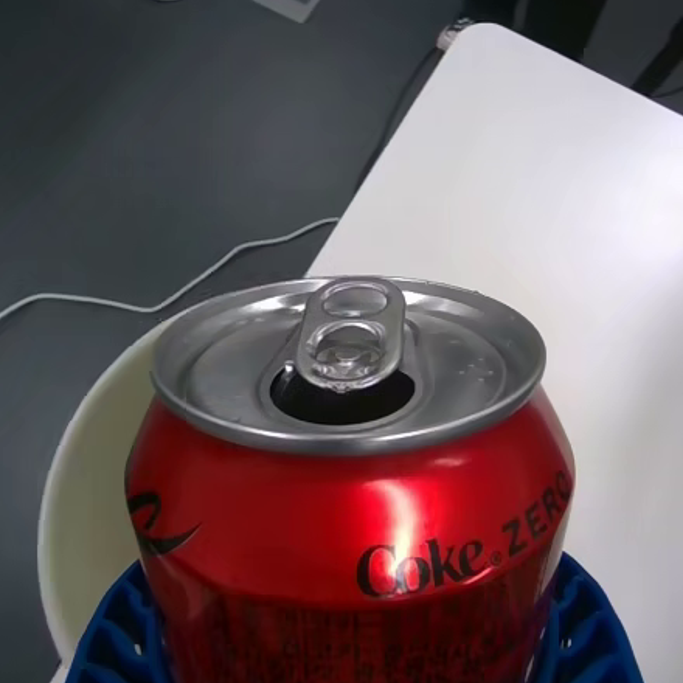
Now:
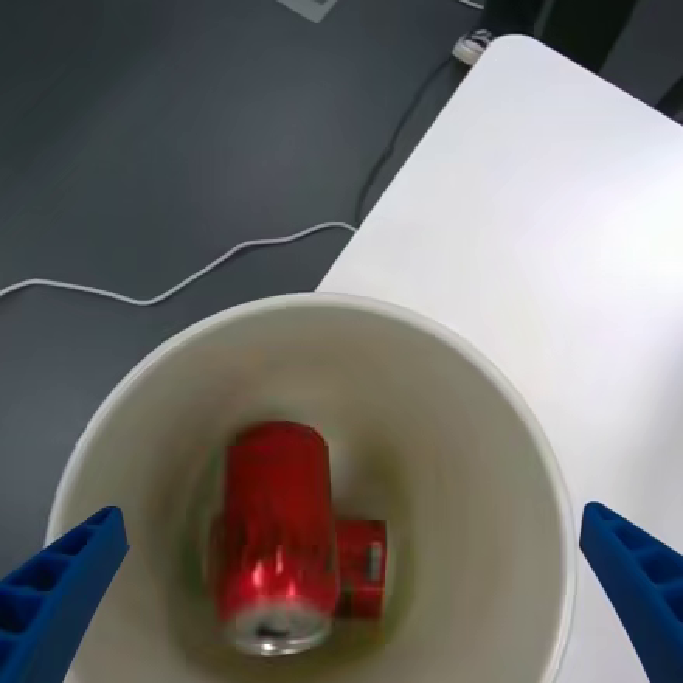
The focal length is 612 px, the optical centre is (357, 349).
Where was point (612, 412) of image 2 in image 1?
[598, 382]
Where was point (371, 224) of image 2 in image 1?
[354, 215]
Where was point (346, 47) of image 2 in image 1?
[332, 44]
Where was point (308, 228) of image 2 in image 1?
[304, 226]
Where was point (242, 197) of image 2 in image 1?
[239, 200]
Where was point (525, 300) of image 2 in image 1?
[508, 279]
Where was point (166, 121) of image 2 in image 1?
[160, 131]
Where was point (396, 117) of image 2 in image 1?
[386, 110]
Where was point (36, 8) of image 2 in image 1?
[26, 29]
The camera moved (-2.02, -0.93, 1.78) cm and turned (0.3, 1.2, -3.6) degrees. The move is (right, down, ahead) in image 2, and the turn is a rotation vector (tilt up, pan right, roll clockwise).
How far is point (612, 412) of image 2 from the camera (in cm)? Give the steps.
Same point in image 1: (598, 382)
Lens distortion: small
Corrected for the turn = (598, 382) rotated by (-0.3, -1.2, 3.6) degrees = (581, 399)
Parallax in x = 581 - 612 = -31 px
Pixels from centre = 581 - 357 = 224 px
Depth = (focal length * move right - pixels from centre * move ahead) / parallax = (612 * (-2.02) - 224 * 1.78) / (-31) = (-1236.24 - 398.72) / (-31) = -1634.96 / (-31) = 52.7 cm
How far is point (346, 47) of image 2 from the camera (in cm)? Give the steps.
Same point in image 1: (332, 44)
Lens distortion: small
Corrected for the turn = (332, 44) rotated by (-0.3, -1.2, 3.6) degrees = (338, 46)
Parallax in x = 338 - 346 = -8 px, too small to triangulate
Depth by eye ~ 152.9 cm
